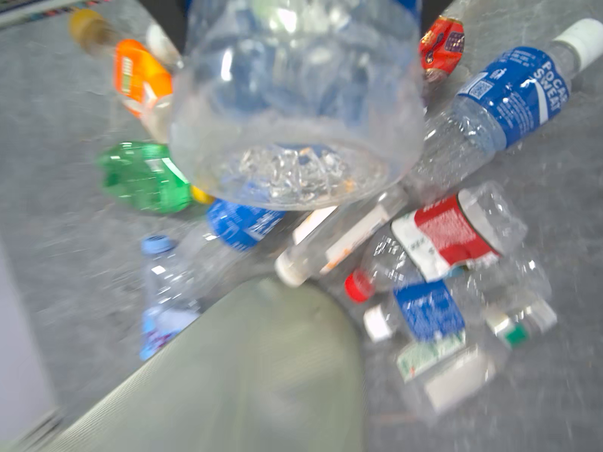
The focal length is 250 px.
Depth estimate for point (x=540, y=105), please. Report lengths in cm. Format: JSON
{"answer_cm": 18.6}
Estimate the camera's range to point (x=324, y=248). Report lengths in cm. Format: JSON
{"answer_cm": 25.9}
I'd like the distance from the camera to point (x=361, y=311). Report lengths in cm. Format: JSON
{"answer_cm": 31.9}
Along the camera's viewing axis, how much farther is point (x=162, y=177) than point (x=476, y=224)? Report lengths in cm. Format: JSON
{"answer_cm": 10.2}
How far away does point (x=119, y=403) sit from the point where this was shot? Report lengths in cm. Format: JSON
{"answer_cm": 14.9}
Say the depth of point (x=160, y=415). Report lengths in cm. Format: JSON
{"answer_cm": 13.7}
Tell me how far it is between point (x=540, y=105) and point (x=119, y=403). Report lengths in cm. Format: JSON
{"answer_cm": 33.7}
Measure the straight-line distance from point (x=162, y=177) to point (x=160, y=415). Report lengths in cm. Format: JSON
{"answer_cm": 23.5}
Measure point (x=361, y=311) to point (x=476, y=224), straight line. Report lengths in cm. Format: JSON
{"answer_cm": 17.1}
